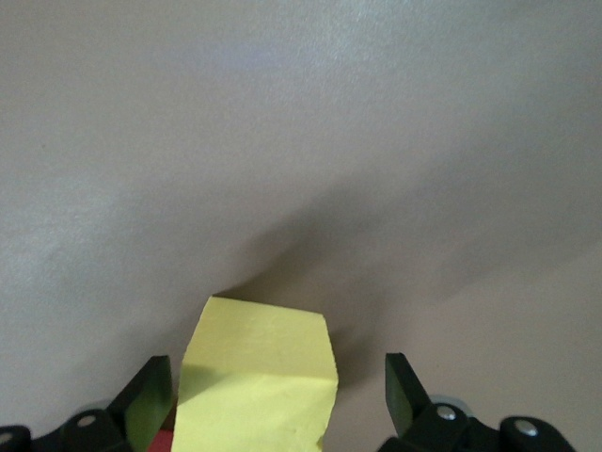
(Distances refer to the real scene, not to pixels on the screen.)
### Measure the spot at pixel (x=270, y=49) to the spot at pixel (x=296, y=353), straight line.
13.7 centimeters

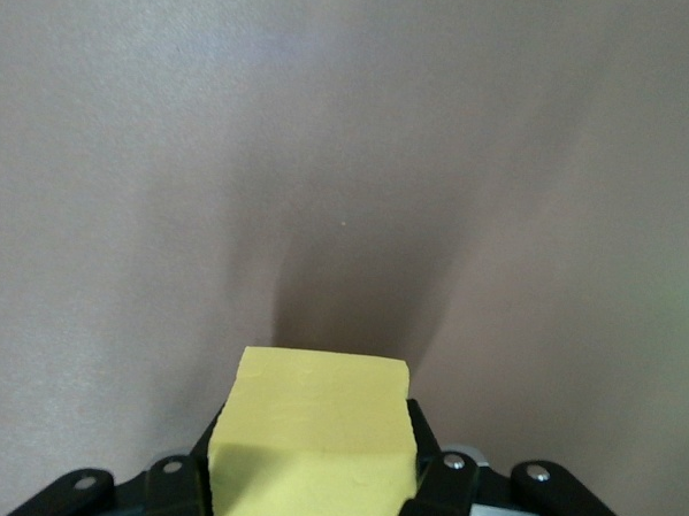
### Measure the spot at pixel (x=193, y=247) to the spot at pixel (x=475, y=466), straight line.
13.1 centimeters

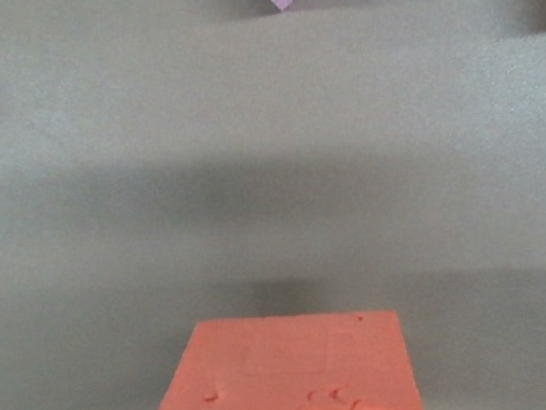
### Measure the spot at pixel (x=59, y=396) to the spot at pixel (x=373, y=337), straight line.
21.3 centimeters

